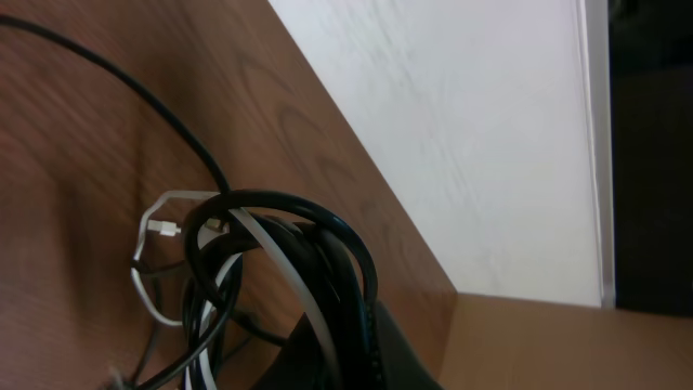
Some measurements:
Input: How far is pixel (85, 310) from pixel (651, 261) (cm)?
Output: 95.8 cm.
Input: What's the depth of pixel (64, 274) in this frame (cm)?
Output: 29.3 cm.
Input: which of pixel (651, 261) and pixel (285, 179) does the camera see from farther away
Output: Pixel (651, 261).
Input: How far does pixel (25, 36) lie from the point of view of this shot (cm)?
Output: 27.8 cm.
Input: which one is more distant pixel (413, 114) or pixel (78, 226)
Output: Pixel (413, 114).
